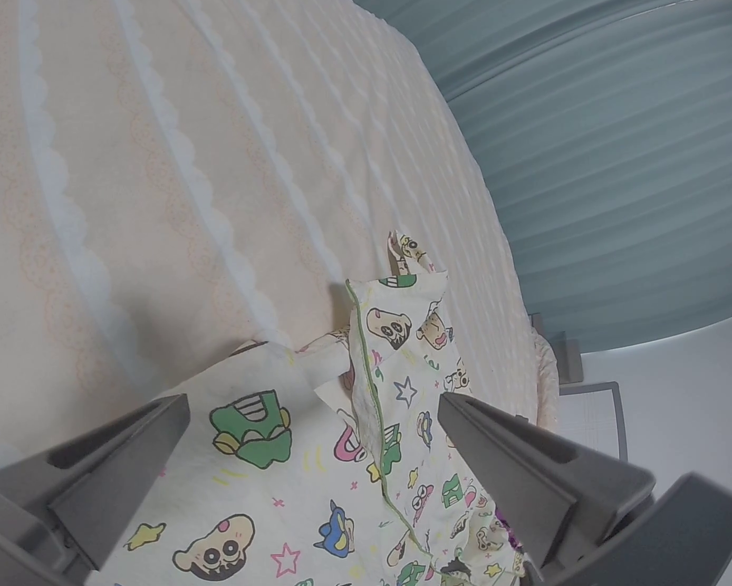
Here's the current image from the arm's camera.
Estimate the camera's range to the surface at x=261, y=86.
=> Maybe 18.9 cm.
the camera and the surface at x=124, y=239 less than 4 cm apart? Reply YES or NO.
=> NO
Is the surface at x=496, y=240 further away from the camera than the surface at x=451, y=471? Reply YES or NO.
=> YES
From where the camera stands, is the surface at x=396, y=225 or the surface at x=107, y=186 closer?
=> The surface at x=107, y=186, it seems.
